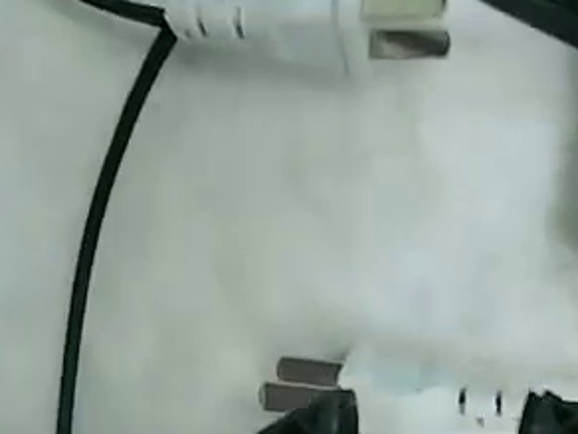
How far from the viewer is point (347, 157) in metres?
0.188

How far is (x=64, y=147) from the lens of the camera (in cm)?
20.7

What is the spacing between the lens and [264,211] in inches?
7.65

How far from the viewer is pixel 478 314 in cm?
18.2

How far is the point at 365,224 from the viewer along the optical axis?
0.617 ft

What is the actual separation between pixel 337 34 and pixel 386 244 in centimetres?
4.3

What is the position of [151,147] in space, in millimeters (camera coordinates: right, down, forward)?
(-29, -15, 201)

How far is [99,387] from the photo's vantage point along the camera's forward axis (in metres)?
0.209

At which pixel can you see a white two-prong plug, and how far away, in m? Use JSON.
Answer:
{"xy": [424, 389], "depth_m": 0.176}

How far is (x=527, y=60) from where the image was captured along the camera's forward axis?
6.93 inches

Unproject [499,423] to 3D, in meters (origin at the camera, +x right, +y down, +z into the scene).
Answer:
(0.044, 0.043, 0.182)

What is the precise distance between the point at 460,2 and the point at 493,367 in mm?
74

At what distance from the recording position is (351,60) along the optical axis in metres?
0.185

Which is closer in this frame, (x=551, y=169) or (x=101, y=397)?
(x=551, y=169)

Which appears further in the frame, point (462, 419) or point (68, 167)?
point (68, 167)

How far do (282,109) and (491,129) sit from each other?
0.144ft

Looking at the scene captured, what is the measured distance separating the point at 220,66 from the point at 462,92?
5.1 cm
